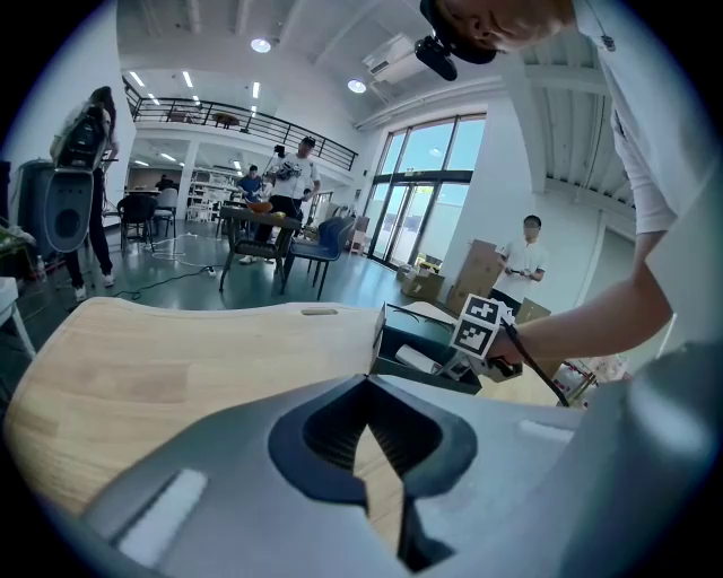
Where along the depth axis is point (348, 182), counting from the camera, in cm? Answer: 526.6
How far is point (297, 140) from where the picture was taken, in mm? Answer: 4004
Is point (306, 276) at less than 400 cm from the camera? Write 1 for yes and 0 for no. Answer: 1
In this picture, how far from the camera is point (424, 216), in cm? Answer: 365.1
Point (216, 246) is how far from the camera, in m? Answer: 2.013
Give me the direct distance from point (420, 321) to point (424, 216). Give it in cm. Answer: 386.8
